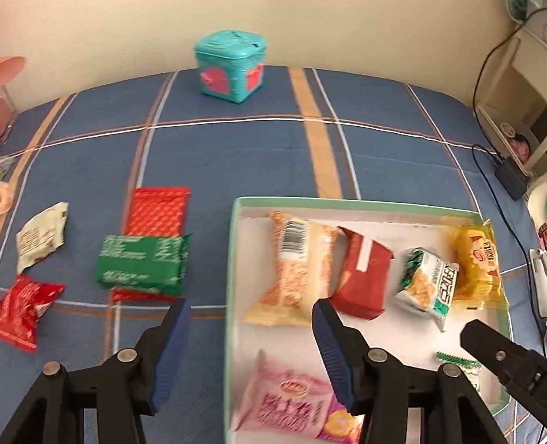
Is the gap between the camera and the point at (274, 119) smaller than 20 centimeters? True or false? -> false
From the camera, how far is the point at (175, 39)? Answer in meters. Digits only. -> 0.366
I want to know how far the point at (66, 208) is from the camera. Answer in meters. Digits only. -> 0.236
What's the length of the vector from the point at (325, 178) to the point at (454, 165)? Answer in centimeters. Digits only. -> 22.9
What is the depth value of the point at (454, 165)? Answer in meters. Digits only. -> 0.334
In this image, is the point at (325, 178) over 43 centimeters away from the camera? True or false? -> false
